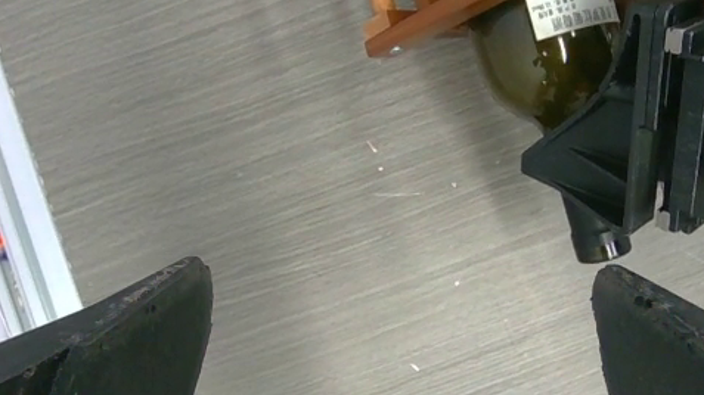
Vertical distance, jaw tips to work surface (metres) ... 0.328
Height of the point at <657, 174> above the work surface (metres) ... 0.201
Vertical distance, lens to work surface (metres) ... 0.477
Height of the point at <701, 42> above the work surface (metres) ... 0.244
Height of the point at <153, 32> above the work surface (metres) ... 0.000
